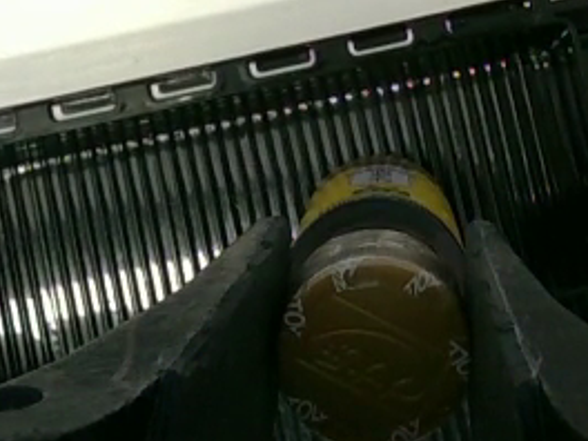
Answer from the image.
- Camera distance of the surface at (388,199)?
- Its depth is about 13.9 cm.
- Could you estimate how far the tan cap at (373,326) is from the camera?
- Estimated at 12.0 cm.
- Looking at this photo, what's the depth of the surface at (197,234)?
- 28.0 cm, roughly.
- How much further away from here is the surface at (324,157) than the surface at (263,328)?
- 15.1 cm behind.
- Range to the surface at (353,341)?
- 12.1 cm.
- Please determine how far apart the surface at (197,234) and the tan cap at (373,326) are.
- Straight line: 16.5 cm.
- How far from the camera would you say the surface at (212,90) is?
- That's 23.8 cm.
